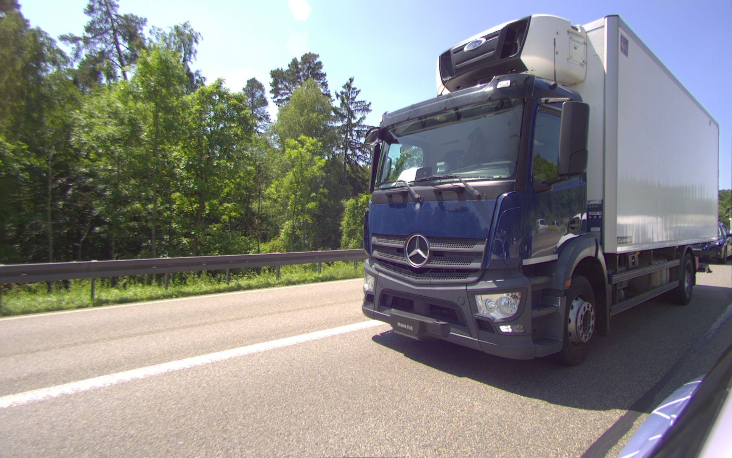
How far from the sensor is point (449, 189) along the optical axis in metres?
3.93

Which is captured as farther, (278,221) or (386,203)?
(278,221)

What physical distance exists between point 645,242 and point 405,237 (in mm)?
3456

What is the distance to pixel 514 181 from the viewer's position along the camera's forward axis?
3548 millimetres

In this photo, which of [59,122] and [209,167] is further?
[59,122]

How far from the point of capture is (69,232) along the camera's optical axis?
866 inches

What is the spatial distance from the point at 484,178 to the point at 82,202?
23646 mm

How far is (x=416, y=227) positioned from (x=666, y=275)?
5.08m

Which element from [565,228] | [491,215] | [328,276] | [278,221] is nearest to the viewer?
[491,215]

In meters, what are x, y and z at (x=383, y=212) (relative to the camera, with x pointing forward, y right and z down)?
(4.78, 0.29, -0.15)

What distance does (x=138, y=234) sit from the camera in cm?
2324

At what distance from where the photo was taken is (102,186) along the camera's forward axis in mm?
17005

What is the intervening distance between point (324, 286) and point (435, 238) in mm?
5496

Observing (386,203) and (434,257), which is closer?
(434,257)

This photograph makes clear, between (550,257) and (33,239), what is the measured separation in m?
28.2

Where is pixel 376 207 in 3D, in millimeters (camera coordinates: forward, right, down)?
(4990, 203, -218)

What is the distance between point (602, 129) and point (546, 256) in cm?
208

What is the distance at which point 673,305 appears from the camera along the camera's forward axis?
7.14m

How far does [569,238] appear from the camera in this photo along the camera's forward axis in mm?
3994

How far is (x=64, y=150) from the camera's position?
24962mm

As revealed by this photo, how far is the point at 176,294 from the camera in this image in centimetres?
776

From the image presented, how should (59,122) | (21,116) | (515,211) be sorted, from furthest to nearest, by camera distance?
1. (59,122)
2. (21,116)
3. (515,211)

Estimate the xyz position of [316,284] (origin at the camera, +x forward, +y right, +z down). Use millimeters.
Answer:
(9378, -1105, 1423)
